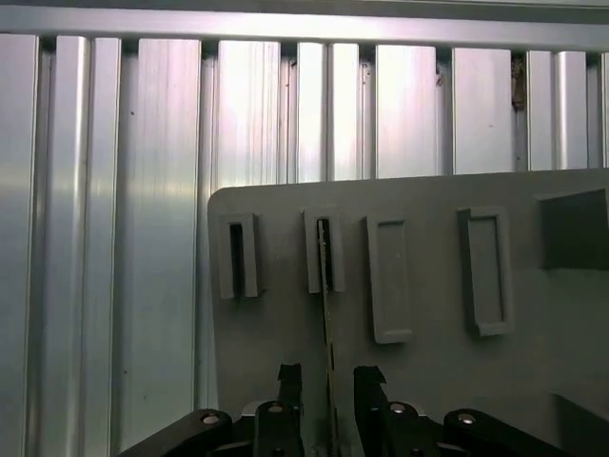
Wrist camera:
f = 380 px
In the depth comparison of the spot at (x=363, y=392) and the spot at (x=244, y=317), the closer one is the spot at (x=363, y=392).
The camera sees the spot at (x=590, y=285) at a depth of 0.18 meters.
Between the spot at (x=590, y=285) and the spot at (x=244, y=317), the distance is 0.17 meters.
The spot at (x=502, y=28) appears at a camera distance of 0.19 meters.
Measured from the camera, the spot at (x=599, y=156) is 0.19 meters away.
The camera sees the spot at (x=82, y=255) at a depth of 0.18 meters.
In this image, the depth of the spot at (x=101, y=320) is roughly 0.18 meters.
